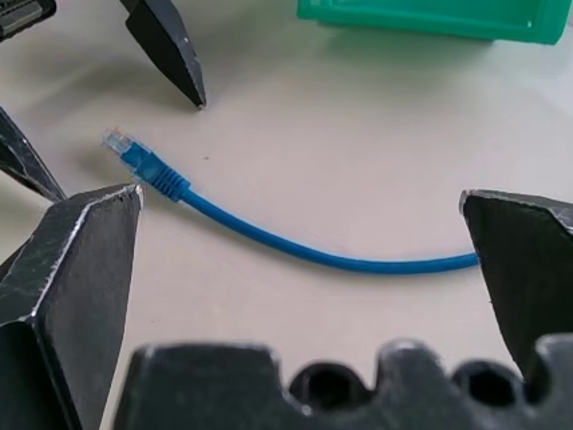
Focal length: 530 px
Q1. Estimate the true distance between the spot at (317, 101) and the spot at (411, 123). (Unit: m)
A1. Around 0.044 metres, point to point.

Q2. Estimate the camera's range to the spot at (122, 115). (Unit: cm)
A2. Roughly 23.4 centimetres.

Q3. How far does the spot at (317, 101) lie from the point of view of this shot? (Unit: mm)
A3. It's 246 millimetres away.

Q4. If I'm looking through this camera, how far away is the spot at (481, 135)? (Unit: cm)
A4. Depth: 24.1 centimetres.

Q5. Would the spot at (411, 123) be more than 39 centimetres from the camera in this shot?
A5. no

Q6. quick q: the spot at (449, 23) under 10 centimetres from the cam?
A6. no

